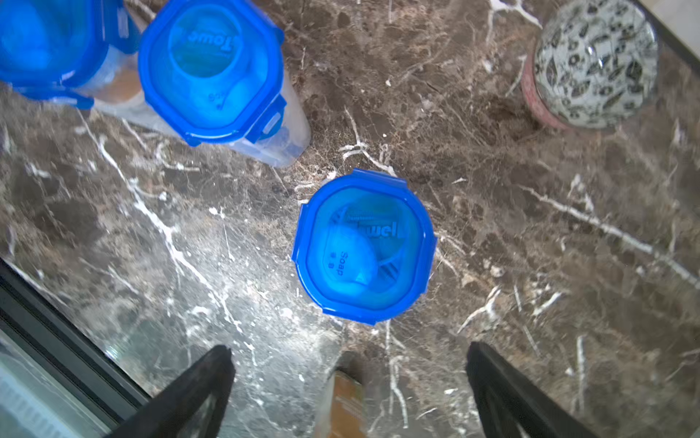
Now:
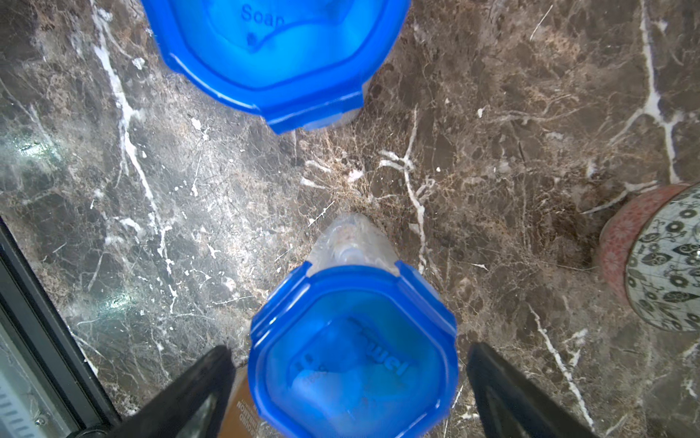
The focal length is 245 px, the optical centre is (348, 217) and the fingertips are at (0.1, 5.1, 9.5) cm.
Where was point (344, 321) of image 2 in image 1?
[343, 222]
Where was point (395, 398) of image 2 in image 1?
[400, 251]
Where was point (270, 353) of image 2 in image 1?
[307, 263]
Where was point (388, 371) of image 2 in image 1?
[386, 237]
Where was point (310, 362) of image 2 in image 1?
[335, 257]
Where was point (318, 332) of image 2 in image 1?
[329, 233]
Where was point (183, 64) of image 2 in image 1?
[193, 134]
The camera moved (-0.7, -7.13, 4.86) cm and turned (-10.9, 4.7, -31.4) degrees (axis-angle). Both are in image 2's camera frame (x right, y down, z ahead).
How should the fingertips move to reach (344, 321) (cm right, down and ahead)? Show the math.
Match in image 1: (343, 222)
Lens distortion: small
Corrected for the turn = (343, 222) rotated by (10.9, -4.7, 31.4) degrees = (334, 168)
Disparity in y = 168 − 321 = -153 px
Pixels from centre = 168 − 217 = -49 px
Depth = (focal length × move down − pixels from centre × move ahead) ÷ disparity = (245 × (-7.13) − (-49) × 4.86) ÷ (-153) = (-1746.85 − (-238.14)) ÷ (-153) = -1508.71 ÷ (-153) = 9.9 cm
Right of the camera ≈ -0.2 cm
Down from the camera ≈ 3.9 cm
Offset = (right, down, depth) − fingertips = (-0.2, 3.9, 9.9) − (0.1, 5.1, 9.5) = (-0.3, -1.2, 0.4) cm
Between the fingers? maybe
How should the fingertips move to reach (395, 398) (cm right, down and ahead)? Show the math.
Match in image 1: (400, 251)
Lens distortion: small
Corrected for the turn = (400, 251) rotated by (10.9, -4.7, 31.4) degrees = (367, 222)
Disparity in y = 222 − 398 = -176 px
Pixels from centre = 222 − 217 = 5 px
Depth = (focal length × move down − pixels from centre × move ahead) ÷ disparity = (245 × (-7.13) − 5 × 4.86) ÷ (-176) = (-1746.85 − 24.3) ÷ (-176) = -1771.15 ÷ (-176) = 10.1 cm
Right of the camera ≈ 1.9 cm
Down from the camera ≈ 7.0 cm
Offset = (right, down, depth) − fingertips = (1.9, 7.0, 10.1) − (0.1, 5.1, 9.5) = (1.8, 1.9, 0.6) cm
Between the fingers? no
